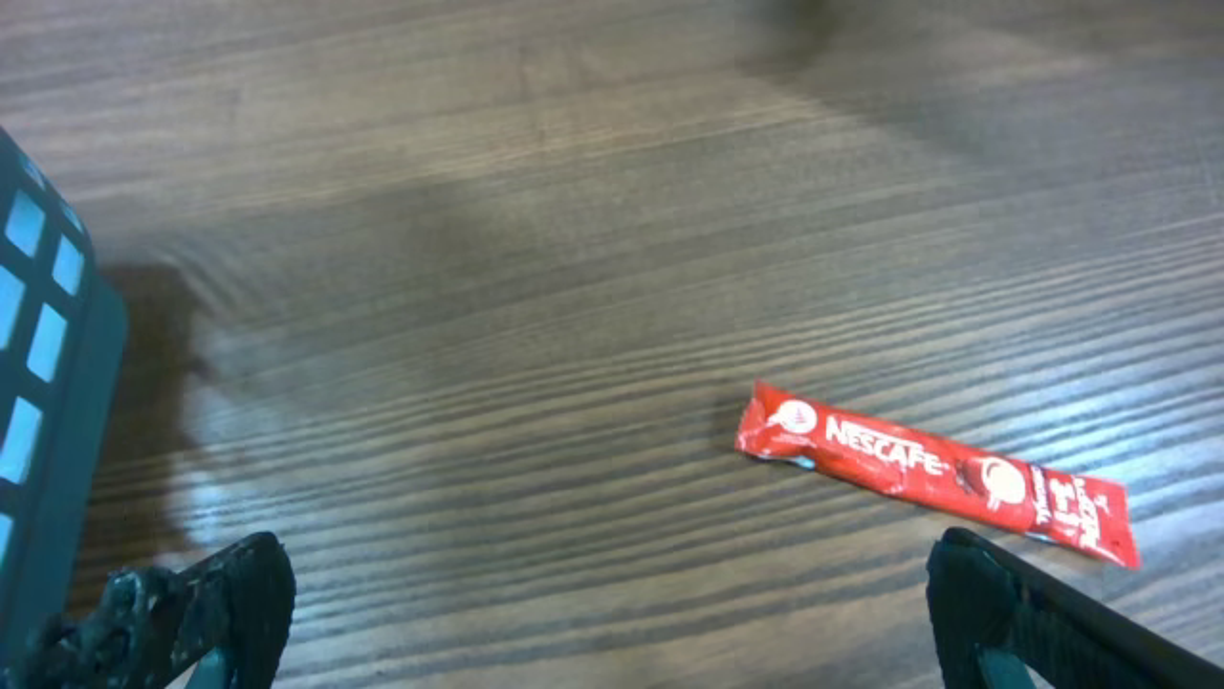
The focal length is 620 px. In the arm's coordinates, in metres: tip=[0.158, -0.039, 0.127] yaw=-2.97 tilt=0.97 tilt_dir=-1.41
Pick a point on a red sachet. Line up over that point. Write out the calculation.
Red sachet: at (1064, 508)
Going straight down, the gripper lands at: (601, 637)
Error right in the image ≈ 0.179 m
Error up in the image ≈ 0.046 m
Image right, in the arm's axes = (cos(yaw), sin(yaw)) = (cos(-2.97), sin(-2.97)) = (-0.985, -0.171)
Image up, in the arm's axes = (-sin(yaw), cos(yaw)) = (0.171, -0.985)
Move = error right × image right + error up × image up = 0.179 × (-0.985, -0.171) + 0.046 × (0.171, -0.985) = (-0.168, -0.076) m
Goal = tip + move = (0.158, -0.039) + (-0.168, -0.076) = (-0.010, -0.115) m
Distance to move = √((-0.168)² + (-0.076)²) = 0.184 m
Lined up to begin with (within 0.02 m)? 0.184 ≥ 0.02, so no
